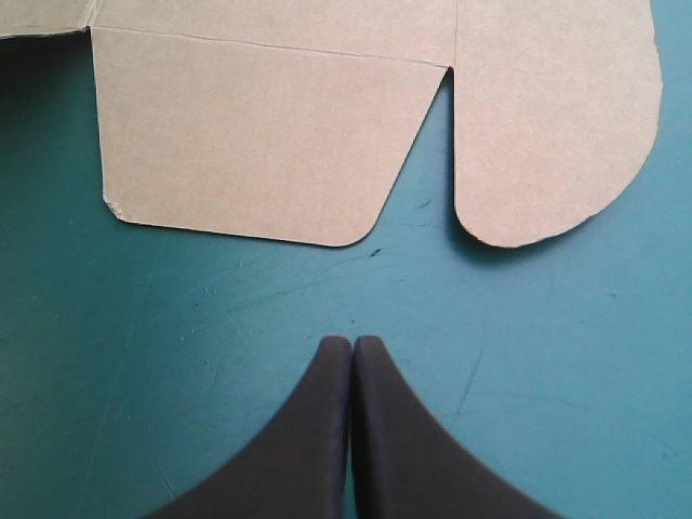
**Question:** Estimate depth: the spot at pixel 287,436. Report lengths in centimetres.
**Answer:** 7.8 cm.

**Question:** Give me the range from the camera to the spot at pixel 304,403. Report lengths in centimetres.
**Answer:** 8.8 cm.

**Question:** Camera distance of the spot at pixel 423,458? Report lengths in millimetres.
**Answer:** 73 mm.

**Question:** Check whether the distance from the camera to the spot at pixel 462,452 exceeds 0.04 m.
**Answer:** Yes.

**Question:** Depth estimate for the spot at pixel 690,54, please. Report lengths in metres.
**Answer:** 0.205 m.

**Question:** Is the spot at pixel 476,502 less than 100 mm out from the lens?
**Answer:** Yes.

